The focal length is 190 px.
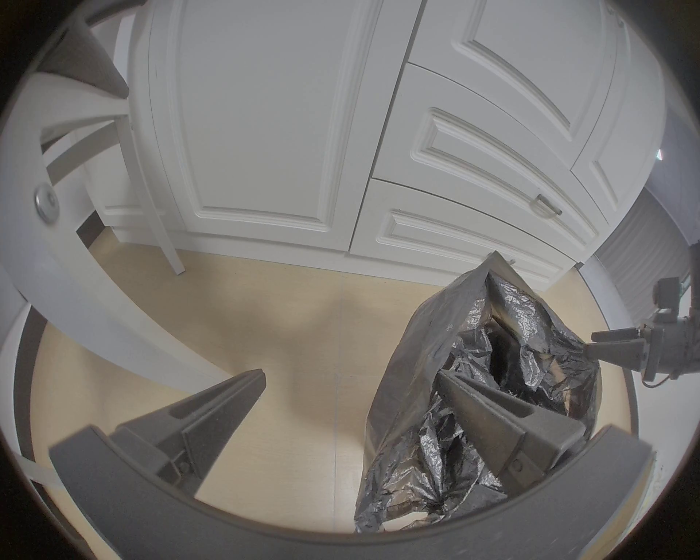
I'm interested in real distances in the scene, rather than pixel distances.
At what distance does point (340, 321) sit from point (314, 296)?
85 millimetres

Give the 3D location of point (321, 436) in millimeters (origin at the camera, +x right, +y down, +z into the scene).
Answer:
(-48, 269, 265)

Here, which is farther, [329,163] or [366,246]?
[366,246]

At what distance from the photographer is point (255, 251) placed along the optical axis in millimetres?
436

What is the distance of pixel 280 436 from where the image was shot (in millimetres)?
250

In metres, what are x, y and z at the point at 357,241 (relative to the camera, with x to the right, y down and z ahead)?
(0.017, -0.082, 0.400)

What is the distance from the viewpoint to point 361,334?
0.40 meters

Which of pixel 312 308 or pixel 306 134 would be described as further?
pixel 312 308

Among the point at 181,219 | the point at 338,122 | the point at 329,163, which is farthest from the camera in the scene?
the point at 181,219

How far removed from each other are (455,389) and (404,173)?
1.013 ft

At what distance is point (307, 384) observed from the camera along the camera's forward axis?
318 mm

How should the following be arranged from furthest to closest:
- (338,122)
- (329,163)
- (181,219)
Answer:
1. (181,219)
2. (329,163)
3. (338,122)

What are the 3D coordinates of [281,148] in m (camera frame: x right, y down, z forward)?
(-0.106, -0.205, 0.247)

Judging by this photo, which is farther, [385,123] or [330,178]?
[330,178]

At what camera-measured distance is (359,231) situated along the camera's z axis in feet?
1.25

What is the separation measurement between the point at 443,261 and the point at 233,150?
497 mm

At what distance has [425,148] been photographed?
0.796 ft

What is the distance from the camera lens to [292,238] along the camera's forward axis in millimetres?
393

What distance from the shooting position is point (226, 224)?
35.6cm

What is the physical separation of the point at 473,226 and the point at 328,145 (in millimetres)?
327

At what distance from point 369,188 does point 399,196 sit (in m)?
0.06

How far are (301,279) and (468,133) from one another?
447 millimetres

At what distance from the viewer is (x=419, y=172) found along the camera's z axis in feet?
0.91
